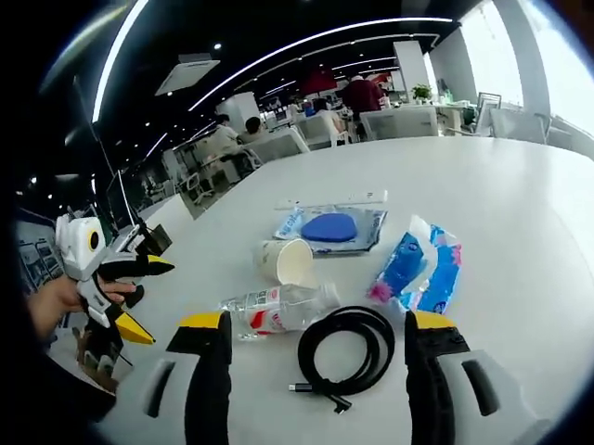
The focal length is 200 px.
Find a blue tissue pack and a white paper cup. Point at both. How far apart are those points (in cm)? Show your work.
Blue tissue pack: at (418, 277), depth ≈ 19.1 cm
White paper cup: at (283, 261), depth ≈ 29.3 cm
Difference across the image ≈ 16.1 cm
Depth difference = 29.3 - 19.1 = 10.2 cm
Distance = sqrt(difference across the image^2 + depth difference^2) = sqrt(16.1^2 + 10.2^2) = 19.1 cm
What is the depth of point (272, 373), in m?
0.199
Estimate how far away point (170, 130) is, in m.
4.035
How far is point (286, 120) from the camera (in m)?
3.232
